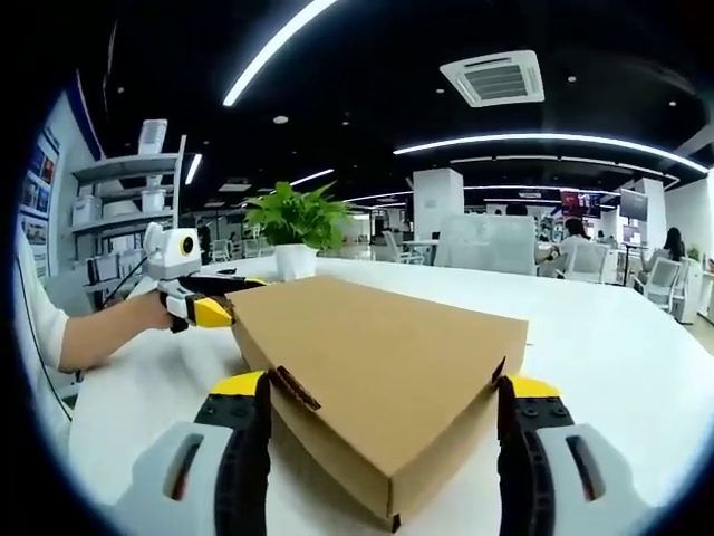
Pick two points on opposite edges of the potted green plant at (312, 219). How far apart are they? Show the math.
True span ≈ 26.7 cm
Edges: (271, 243), (342, 202)
Apparent span = √((342 - 271)² + (243 - 202)²) = 82 px
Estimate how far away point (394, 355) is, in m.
0.126
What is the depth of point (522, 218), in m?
0.856
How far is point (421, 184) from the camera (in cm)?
522.7
